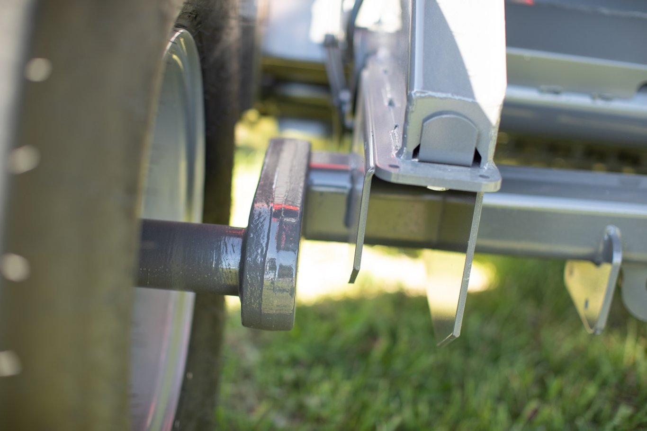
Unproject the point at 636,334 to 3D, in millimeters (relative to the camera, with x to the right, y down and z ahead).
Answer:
(1102, 418, 2016)

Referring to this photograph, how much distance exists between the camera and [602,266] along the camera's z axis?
1141 mm

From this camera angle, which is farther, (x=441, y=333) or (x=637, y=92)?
(x=637, y=92)

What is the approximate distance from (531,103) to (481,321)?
1100mm

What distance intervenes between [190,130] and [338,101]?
1.91ft

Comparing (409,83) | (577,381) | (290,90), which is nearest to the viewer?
(409,83)

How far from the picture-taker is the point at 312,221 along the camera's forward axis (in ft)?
3.77

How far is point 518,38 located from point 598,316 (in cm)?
59

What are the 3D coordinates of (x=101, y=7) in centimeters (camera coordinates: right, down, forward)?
(-20, -18, 50)

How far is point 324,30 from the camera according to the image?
1996 mm

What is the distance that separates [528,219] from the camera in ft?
3.66

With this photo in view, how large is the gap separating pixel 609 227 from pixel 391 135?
52cm

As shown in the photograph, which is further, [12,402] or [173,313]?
[173,313]

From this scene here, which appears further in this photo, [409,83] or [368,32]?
[368,32]

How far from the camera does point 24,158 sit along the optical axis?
0.48 m

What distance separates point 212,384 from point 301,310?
0.90 m

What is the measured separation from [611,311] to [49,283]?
202 centimetres

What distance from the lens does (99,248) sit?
1.63ft

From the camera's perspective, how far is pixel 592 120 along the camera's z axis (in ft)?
4.12

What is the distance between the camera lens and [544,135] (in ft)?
4.49

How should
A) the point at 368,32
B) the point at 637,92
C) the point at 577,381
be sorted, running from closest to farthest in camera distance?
the point at 637,92, the point at 368,32, the point at 577,381

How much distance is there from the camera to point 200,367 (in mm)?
1240

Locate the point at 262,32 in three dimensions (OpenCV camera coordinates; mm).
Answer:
(-201, -601, 1880)
